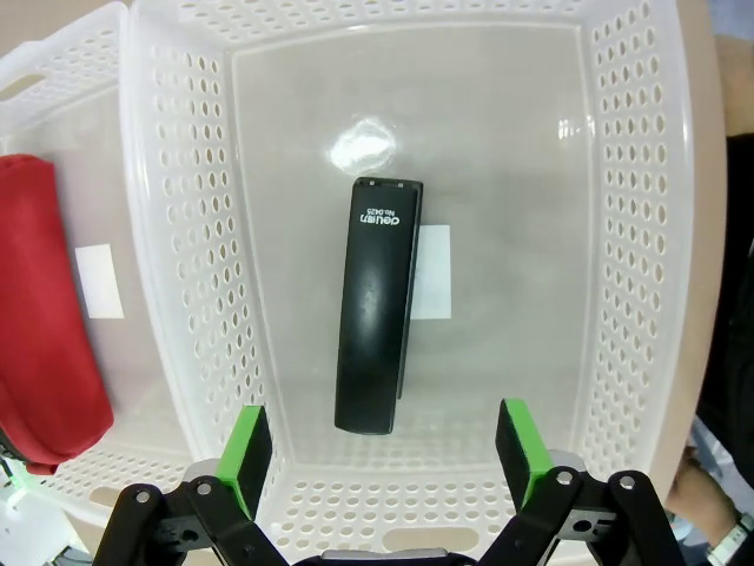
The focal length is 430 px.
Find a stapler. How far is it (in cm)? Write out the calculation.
Position in the image: (377, 304)
Edges: (364, 434), (388, 180)
Apparent span = √((388 − 364)² + (434 − 180)²) = 255 px
Actual span ≈ 11.5 cm
Distance from the camera = focal length × actual span ÷ apparent span = 430 × 11.5 ÷ 255 = 19.4 cm
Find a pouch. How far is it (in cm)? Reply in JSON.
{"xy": [43, 318], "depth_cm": 21.3}
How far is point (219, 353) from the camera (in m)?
0.199
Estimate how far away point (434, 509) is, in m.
0.228
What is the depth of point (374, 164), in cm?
20.7
